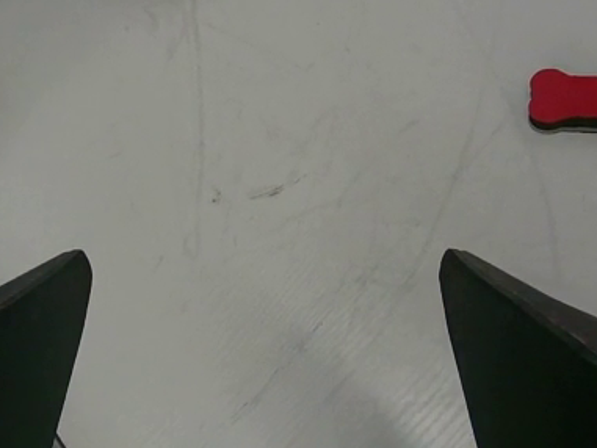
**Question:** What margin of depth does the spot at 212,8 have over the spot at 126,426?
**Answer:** 12 cm

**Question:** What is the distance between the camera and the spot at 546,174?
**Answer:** 40 cm

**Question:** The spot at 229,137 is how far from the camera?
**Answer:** 48 cm

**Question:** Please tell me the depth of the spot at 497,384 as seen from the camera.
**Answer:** 12 cm

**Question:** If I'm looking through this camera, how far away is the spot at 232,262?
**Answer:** 44 cm

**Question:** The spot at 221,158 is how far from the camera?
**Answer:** 48 cm

